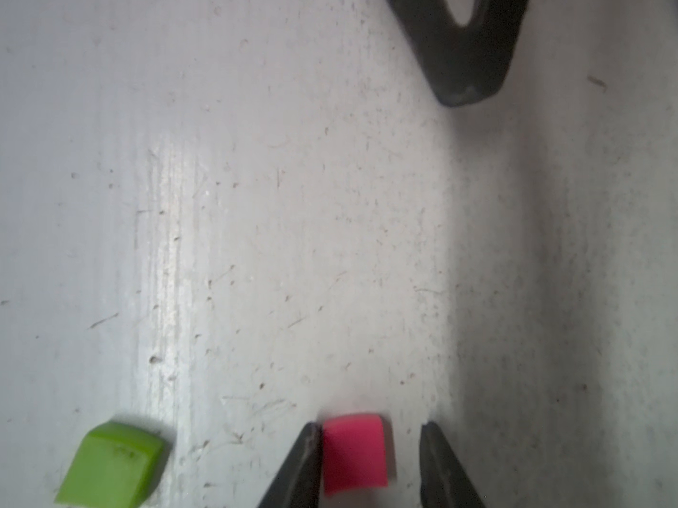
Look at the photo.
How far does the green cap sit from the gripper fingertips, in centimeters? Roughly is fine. 7
